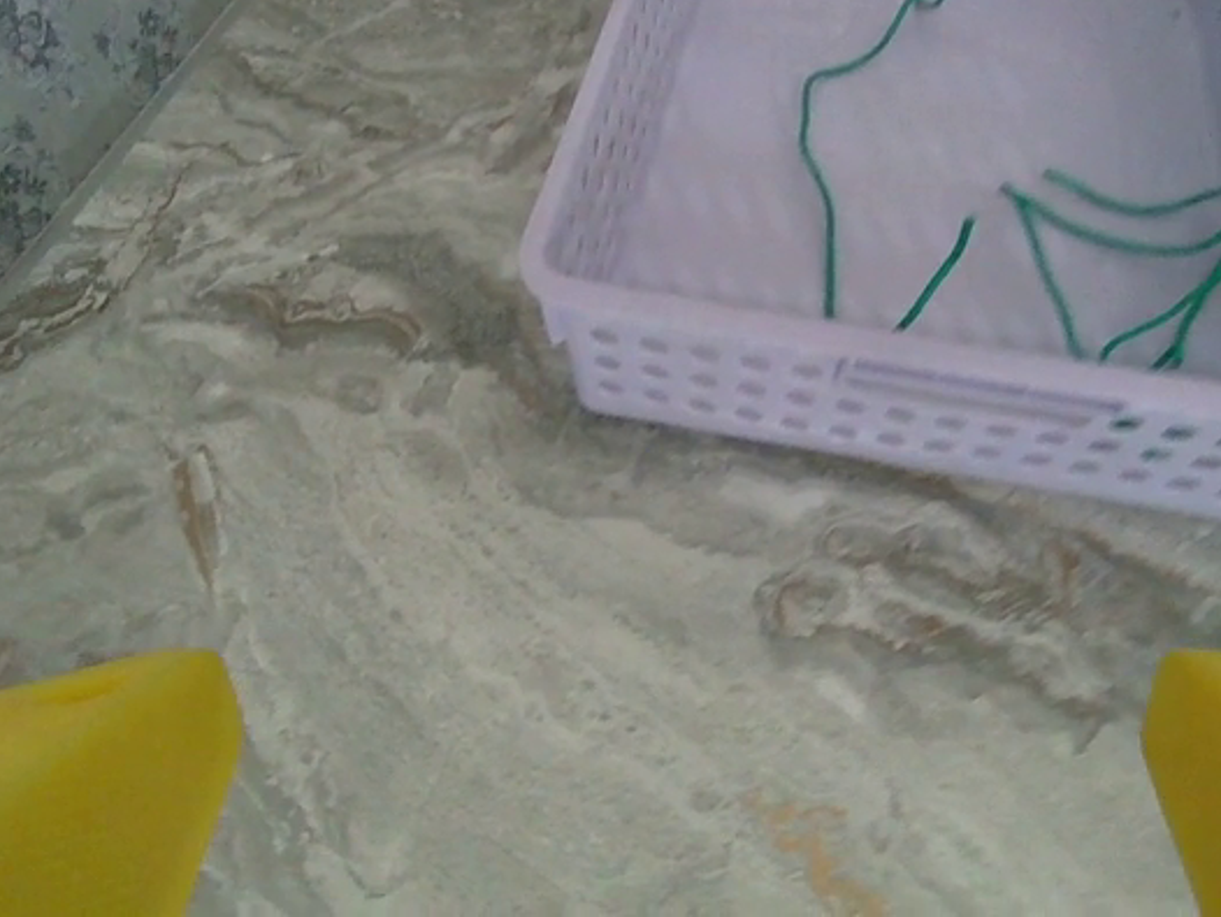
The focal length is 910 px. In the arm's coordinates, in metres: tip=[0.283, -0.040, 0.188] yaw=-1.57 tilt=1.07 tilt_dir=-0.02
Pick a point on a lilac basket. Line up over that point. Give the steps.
Lilac basket: pixel (618, 152)
Going straight down, the gripper lands at: (675, 892)
Gap right in the picture ≈ -0.020 m
Gap up in the picture ≈ 0.223 m
Picture right, in the arm's axes = (cos(yaw), sin(yaw)) = (cos(-1.57), sin(-1.57)) = (0.001, -1.000)
Picture up, in the arm's axes = (-sin(yaw), cos(yaw)) = (1.000, 0.001)
Move = gap right × picture right + gap up × picture up = -0.020 × (0.001, -1.000) + 0.223 × (1.000, 0.001) = (0.223, 0.020) m
New position = tip + move = (0.283, -0.040) + (0.223, 0.020) = (0.506, -0.020) m
Length of the move = √(0.223² + 0.020²) = 0.224 m
Lined up to begin with (within 0.02 m)? 0.224 ≥ 0.02, so no
